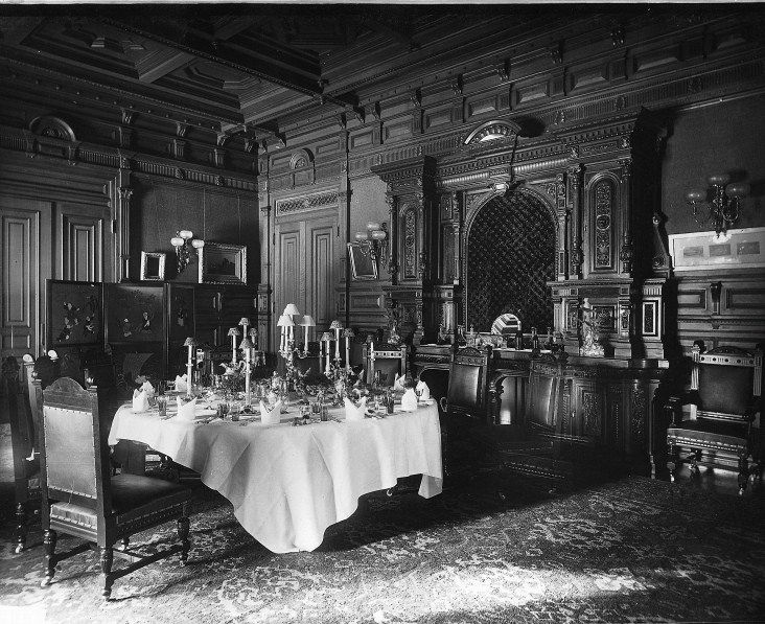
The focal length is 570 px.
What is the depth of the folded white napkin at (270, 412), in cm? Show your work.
Opposite edges: (277, 400), (277, 423)
True span ≈ 14.0 cm
Span in the image = 423 − 400 = 23 px
Depth = focal length × true span ÷ span in the image = 570 × 14.0 ÷ 23 = 347.0 cm
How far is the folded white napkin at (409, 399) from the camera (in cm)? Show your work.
Opposite edges: (409, 388), (409, 411)
True span ≈ 16.6 cm
Span in the image = 411 − 388 = 23 px
Depth = focal length × true span ÷ span in the image = 570 × 16.6 ÷ 23 = 411.4 cm
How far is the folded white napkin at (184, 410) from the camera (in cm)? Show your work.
Opposite edges: (177, 395), (192, 422)
True span ≈ 19.5 cm
Span in the image = √((192 − 177)² + (422 − 395)²) = 31 px
Depth = focal length × true span ÷ span in the image = 570 × 19.5 ÷ 31 = 358.5 cm
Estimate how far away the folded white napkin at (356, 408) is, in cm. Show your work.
Opposite edges: (347, 397), (347, 421)
True span ≈ 15.2 cm
Span in the image = 421 − 397 = 24 px
Depth = focal length × true span ÷ span in the image = 570 × 15.2 ÷ 24 = 361.0 cm
